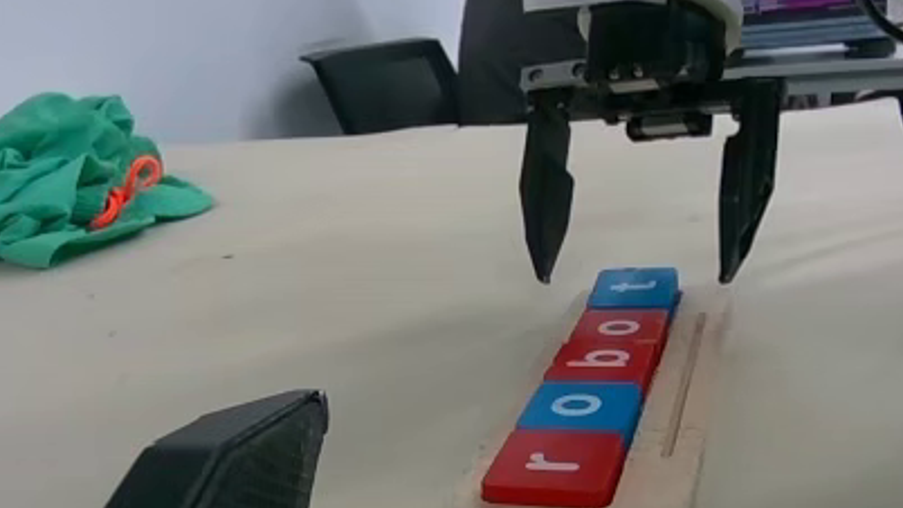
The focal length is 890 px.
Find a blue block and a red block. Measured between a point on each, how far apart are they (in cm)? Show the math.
Blue block: pixel (564, 405), depth ≈ 25.3 cm
Red block: pixel (544, 468), depth ≈ 22.1 cm
Gap across the image ≈ 1.5 cm
Depth gap = 25.3 − 22.1 = 3.2 cm
Total distance = √(gap across the image² + depth gap²) = √(1.5² + 3.2²) = 3.5 cm
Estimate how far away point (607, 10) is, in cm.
28.8
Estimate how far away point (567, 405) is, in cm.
25.2
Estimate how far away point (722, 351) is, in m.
0.308
